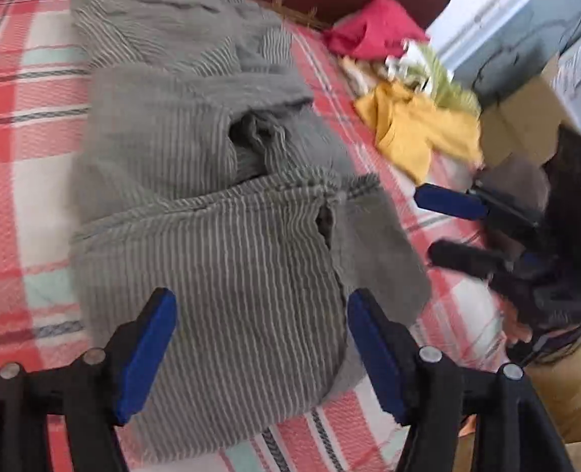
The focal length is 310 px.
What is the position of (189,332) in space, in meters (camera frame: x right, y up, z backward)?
(-0.052, -0.052, -0.153)

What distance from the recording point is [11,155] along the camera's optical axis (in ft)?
0.477

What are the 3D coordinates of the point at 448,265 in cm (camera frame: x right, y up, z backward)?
(11.9, -2.4, -21.4)

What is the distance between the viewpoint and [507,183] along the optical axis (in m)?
0.472

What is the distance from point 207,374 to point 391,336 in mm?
106

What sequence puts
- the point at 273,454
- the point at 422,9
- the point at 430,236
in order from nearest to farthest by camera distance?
1. the point at 273,454
2. the point at 430,236
3. the point at 422,9

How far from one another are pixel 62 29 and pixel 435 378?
382mm

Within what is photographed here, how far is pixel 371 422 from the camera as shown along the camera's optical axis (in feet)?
0.717

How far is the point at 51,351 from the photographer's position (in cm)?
12.7

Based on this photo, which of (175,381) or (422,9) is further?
(422,9)

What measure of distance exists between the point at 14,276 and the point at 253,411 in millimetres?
159

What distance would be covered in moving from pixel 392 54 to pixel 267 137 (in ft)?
1.181

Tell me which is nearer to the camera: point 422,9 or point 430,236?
point 430,236

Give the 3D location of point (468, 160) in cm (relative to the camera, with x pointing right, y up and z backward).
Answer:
(40.0, 15.8, -59.7)

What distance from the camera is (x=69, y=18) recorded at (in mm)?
206

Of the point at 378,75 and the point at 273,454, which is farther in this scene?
the point at 378,75

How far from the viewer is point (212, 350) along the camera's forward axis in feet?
0.512

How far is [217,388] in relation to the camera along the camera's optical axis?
150 mm

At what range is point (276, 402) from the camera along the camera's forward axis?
160 mm

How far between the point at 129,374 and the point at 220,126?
0.163 metres

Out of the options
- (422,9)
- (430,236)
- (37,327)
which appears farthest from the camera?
(422,9)

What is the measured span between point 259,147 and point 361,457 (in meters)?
0.258

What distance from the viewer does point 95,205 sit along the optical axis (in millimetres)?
154
